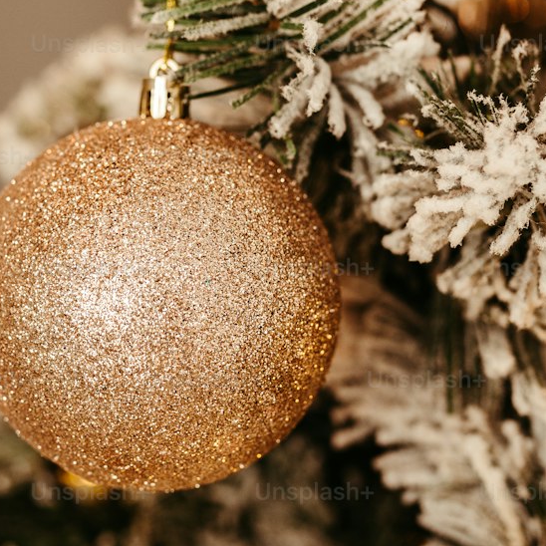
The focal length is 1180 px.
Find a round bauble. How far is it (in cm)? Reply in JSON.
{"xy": [153, 302], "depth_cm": 23.6}
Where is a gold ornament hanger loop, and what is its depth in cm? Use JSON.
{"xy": [166, 69], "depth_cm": 26.7}
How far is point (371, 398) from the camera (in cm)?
31.0
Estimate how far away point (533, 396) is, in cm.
27.5
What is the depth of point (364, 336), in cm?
31.5
